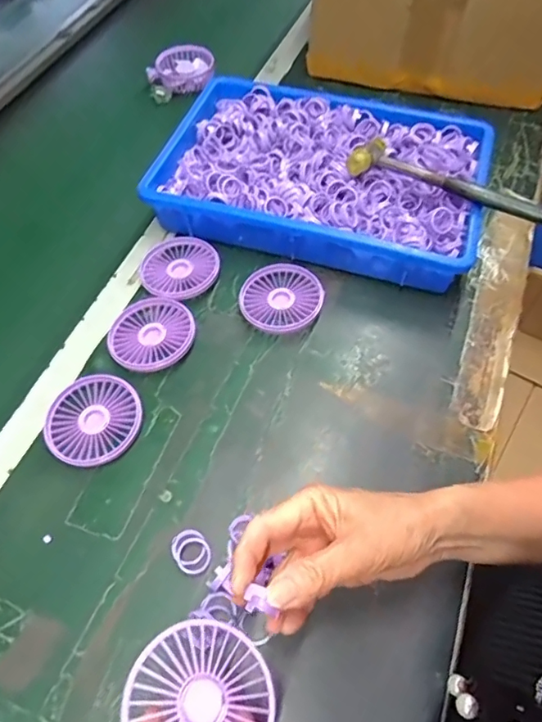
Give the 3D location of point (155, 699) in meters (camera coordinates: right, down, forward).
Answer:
(-0.065, 0.190, 0.284)

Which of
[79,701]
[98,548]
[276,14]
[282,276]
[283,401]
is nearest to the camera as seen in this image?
[79,701]

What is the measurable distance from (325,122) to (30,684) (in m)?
0.63

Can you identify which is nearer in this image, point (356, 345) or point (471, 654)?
point (471, 654)

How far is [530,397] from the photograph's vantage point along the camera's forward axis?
88.4cm

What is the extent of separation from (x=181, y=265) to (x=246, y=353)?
0.433 ft

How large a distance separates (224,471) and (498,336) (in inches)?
12.16

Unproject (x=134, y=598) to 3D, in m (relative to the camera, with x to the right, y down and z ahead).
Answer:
(-0.108, 0.188, 0.399)

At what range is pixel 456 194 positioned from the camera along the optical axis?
540 millimetres

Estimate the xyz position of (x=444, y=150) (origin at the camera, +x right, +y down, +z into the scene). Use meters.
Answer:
(0.202, -0.244, 0.586)

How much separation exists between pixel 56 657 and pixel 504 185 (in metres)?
0.69

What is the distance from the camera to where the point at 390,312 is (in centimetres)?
54.2

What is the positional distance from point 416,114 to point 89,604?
0.63 m

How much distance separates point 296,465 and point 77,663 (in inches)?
8.95

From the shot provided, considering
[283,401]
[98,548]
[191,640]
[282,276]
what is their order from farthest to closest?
[282,276], [283,401], [98,548], [191,640]

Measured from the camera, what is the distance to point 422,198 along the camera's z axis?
0.57m

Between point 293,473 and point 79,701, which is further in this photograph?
point 293,473

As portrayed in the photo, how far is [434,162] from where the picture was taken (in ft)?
1.87

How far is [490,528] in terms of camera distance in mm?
340

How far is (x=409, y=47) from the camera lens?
0.70m

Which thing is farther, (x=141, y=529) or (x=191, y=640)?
(x=141, y=529)

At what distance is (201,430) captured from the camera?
1.547ft

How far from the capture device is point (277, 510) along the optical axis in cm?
32.9
